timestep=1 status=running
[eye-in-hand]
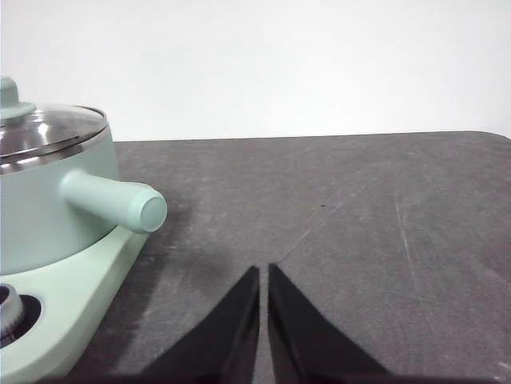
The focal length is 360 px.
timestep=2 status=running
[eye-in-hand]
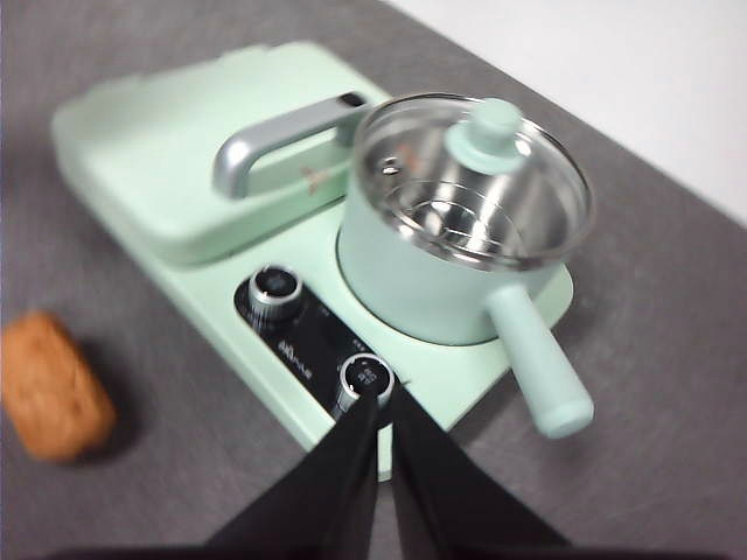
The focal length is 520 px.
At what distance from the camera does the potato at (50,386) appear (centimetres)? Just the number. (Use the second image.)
29.4
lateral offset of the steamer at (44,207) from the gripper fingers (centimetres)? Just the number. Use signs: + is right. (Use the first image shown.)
-16.3
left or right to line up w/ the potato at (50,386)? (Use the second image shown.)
left
